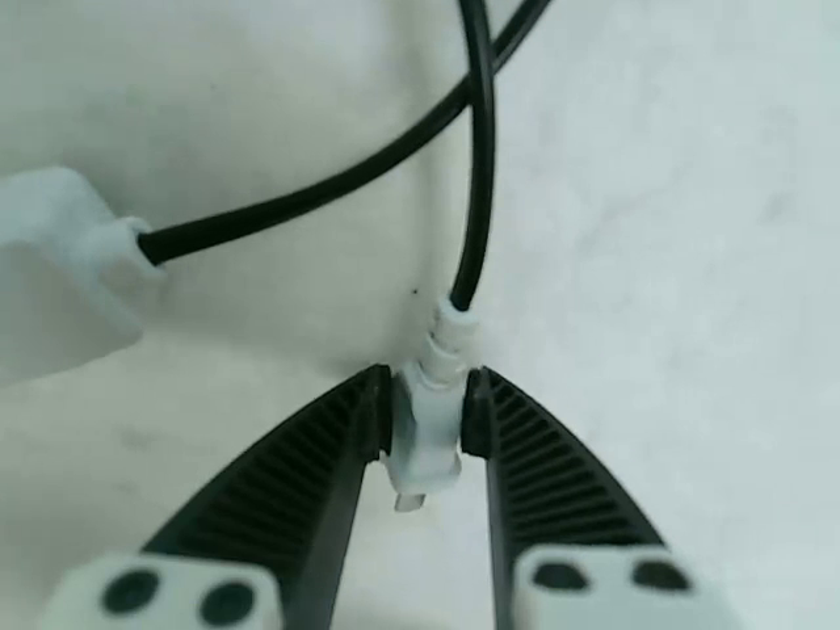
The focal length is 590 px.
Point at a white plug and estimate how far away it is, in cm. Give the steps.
Position in the image: (80, 285)
Edges: (82, 177), (82, 362)
Span in pixels = 362 − 177 = 185 px
Physical span ≈ 3.0 cm
Distance = focal length × physical span ÷ span in pixels = 590 × 3.0 ÷ 185 = 9.6 cm
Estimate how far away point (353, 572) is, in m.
0.172
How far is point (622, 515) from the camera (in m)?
0.088
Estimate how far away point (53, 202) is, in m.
0.087
